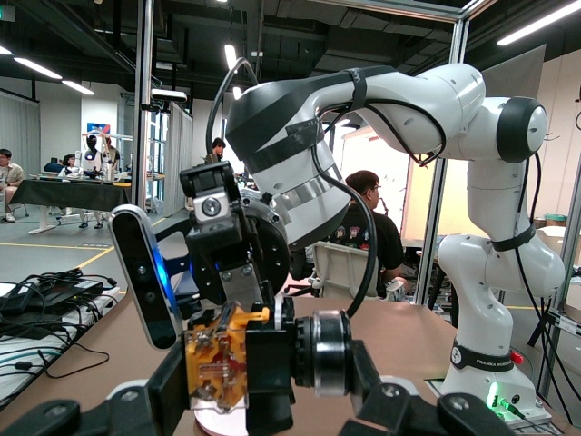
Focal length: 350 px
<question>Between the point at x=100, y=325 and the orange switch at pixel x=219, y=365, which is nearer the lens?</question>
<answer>The orange switch at pixel x=219, y=365</answer>
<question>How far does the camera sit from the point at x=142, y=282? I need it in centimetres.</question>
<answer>Around 21.9 centimeters</answer>
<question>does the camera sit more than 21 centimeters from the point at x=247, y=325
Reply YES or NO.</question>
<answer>NO</answer>
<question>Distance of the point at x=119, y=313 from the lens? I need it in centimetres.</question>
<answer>Around 115.8 centimeters</answer>
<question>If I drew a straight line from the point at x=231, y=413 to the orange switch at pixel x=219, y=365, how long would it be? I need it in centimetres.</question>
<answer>Around 66.9 centimeters</answer>
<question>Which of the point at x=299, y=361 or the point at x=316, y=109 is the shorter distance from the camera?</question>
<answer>The point at x=299, y=361</answer>
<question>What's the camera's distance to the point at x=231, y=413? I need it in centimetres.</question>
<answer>Around 71.0 centimeters</answer>
